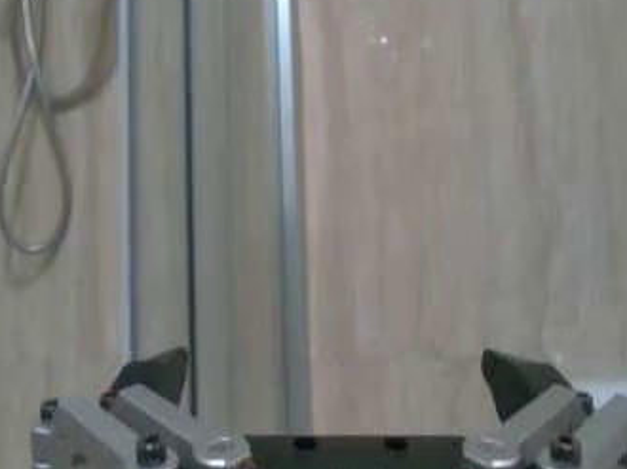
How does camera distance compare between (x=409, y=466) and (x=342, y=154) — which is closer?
(x=409, y=466)

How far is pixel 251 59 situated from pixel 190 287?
1.591 ft

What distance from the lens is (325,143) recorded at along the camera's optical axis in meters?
1.042

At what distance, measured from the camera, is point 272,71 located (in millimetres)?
1051

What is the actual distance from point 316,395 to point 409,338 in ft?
0.554

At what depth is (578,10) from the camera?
3.147 feet

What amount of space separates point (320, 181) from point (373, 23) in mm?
217

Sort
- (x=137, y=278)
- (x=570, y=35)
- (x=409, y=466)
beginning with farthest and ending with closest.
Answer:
(x=570, y=35) > (x=137, y=278) > (x=409, y=466)

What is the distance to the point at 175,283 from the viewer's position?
0.666 meters

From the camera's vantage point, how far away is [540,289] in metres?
0.975

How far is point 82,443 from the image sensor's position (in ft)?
0.492

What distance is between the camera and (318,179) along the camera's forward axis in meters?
1.045

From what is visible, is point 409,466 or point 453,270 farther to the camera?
point 453,270

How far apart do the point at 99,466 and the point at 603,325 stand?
0.947 metres

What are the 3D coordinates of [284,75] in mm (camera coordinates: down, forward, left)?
(-203, 1041, 51)

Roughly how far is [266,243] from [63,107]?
1.442 ft

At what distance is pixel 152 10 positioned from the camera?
2.116 ft

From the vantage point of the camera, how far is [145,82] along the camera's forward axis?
0.622 metres

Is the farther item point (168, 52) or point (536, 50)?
point (536, 50)

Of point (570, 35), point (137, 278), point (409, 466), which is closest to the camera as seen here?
point (409, 466)

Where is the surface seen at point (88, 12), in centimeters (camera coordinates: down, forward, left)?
(-31.2, 113.4, 42.3)

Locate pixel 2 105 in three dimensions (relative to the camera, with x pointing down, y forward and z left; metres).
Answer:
(-0.186, 1.166, 0.597)

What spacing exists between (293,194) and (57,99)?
0.477m
